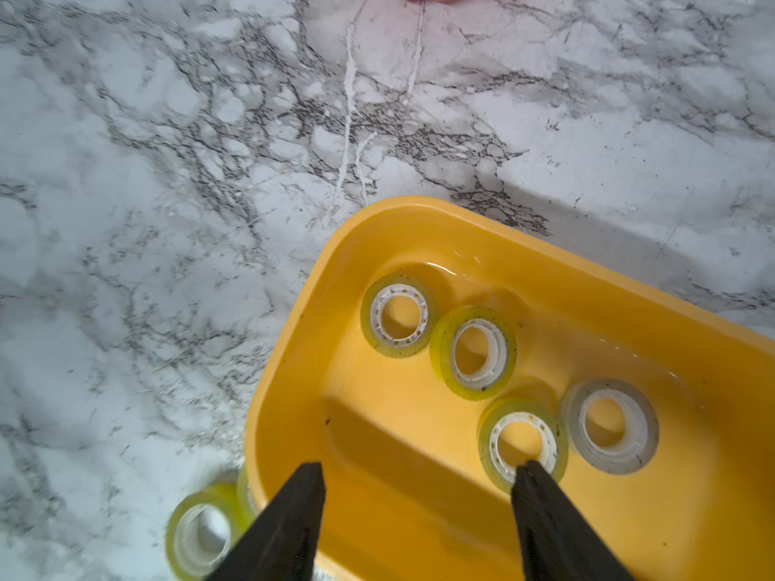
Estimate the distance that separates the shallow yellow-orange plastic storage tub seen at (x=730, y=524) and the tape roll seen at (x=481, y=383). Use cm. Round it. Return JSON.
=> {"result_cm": 14}
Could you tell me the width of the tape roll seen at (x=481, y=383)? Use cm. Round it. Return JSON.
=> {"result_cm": 5}
